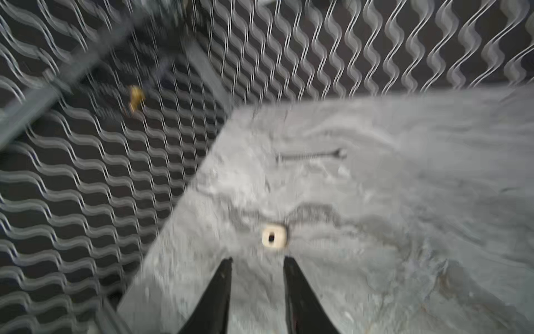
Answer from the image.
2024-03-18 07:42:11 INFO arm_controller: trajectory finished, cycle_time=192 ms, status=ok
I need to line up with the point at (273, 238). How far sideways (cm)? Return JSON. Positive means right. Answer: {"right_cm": 3.7}
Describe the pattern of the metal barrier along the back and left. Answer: wavy mesh
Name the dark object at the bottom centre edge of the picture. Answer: gripper fingers
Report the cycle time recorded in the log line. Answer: 192 ms
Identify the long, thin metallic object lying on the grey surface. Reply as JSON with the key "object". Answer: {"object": "wrench-like tool"}
